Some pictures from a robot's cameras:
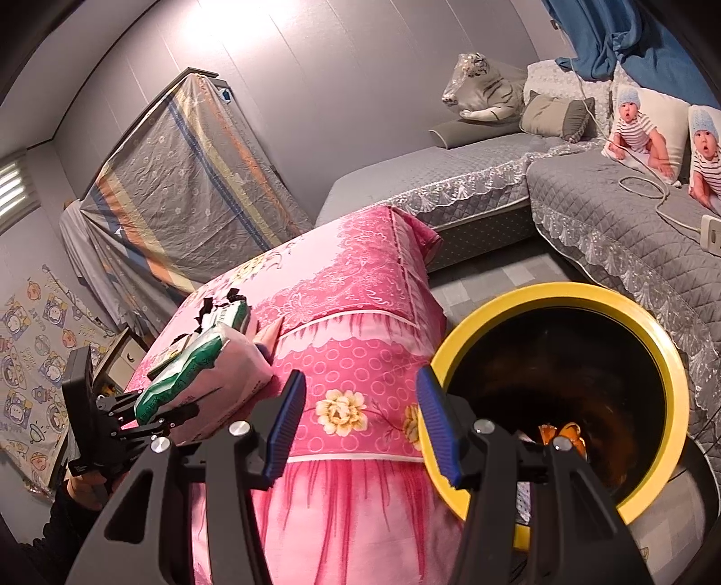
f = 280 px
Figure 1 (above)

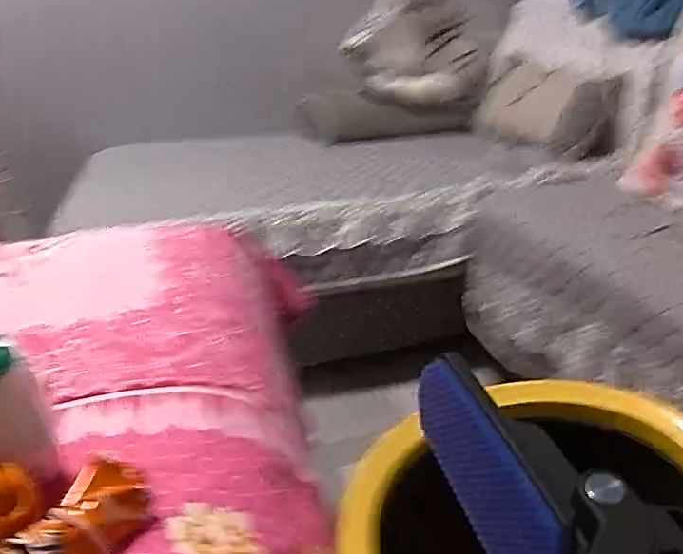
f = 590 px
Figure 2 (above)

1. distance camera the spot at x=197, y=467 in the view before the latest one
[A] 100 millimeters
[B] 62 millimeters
[B] 62 millimeters
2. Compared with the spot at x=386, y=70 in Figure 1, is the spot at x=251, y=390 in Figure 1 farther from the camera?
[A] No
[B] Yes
[A] No
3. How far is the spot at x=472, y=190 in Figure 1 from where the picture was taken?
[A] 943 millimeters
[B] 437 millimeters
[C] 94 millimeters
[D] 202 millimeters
[A] 943 millimeters
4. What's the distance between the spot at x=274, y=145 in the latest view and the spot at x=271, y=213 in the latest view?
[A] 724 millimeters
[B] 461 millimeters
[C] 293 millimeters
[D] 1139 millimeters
[A] 724 millimeters
